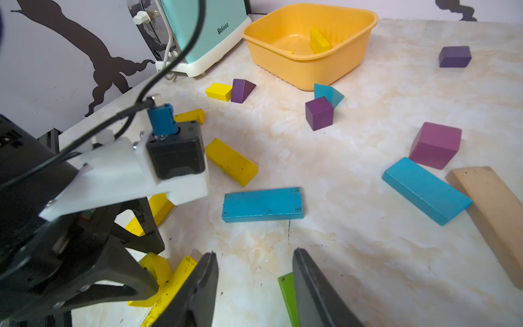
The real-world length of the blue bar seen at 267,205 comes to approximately 90 millimetres.
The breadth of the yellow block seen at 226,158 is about 31 millimetres.
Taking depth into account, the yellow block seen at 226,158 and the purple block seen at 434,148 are 235 millimetres apart.
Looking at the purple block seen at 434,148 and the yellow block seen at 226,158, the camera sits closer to the purple block.
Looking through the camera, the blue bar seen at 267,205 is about 203 millimetres away.
